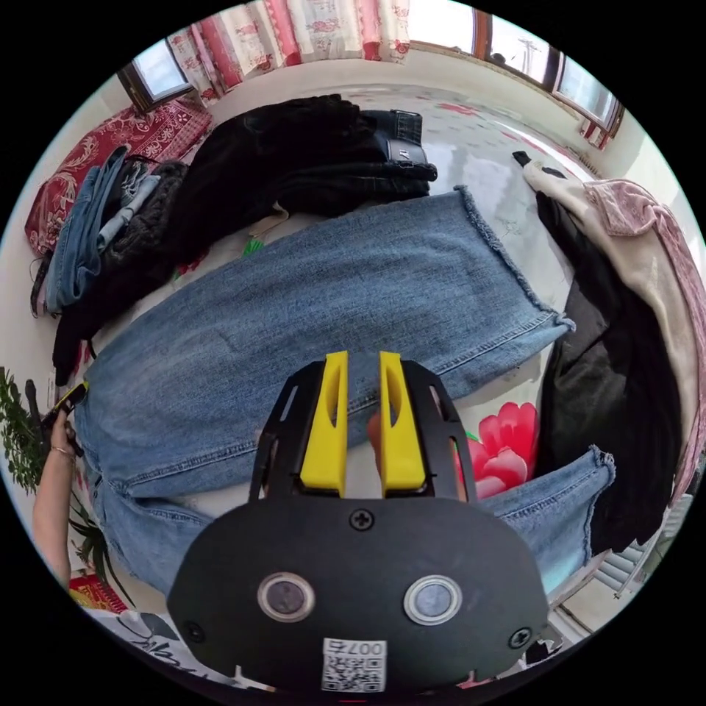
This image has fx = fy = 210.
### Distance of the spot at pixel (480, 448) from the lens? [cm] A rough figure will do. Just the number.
17

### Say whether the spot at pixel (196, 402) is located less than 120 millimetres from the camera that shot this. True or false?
False.

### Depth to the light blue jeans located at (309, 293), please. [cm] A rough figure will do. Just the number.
20

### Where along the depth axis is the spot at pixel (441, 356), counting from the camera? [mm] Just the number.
186

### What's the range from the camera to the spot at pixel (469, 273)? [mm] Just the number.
206

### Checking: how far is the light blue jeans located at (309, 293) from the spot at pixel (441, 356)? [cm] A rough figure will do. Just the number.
15

